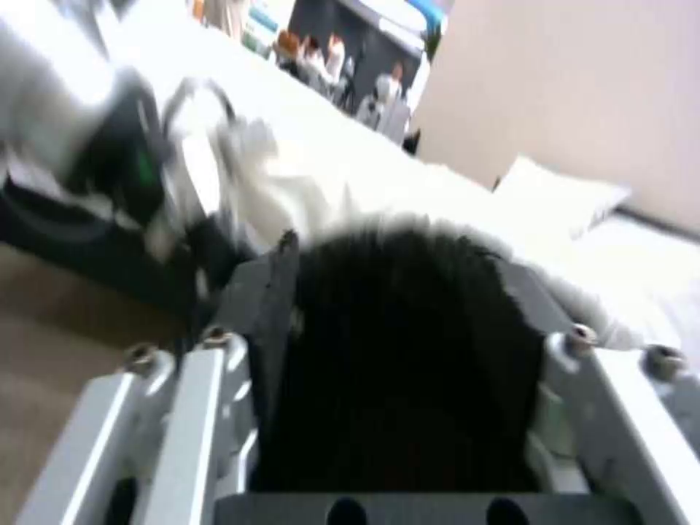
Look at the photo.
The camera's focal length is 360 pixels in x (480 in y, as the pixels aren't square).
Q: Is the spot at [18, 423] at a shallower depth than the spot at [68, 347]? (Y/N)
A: Y
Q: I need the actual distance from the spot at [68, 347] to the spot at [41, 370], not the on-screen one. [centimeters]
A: 6.0 cm
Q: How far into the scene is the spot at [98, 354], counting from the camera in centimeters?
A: 77.1 cm
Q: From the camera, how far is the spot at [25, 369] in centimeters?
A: 68.1 cm
